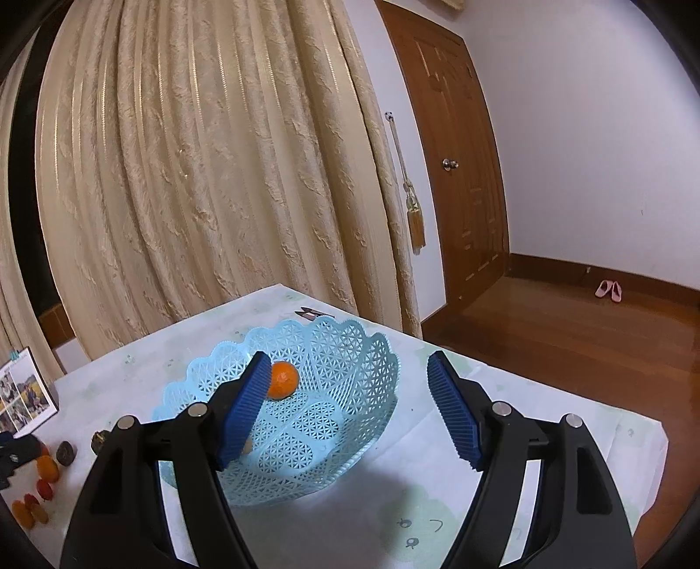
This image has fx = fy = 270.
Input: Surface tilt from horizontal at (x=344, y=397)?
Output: 31 degrees.
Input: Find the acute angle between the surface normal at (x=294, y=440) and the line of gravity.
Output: 1 degree.
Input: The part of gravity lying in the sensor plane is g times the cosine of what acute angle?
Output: 20 degrees.
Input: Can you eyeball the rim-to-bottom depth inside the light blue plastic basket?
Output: 5.2 cm.
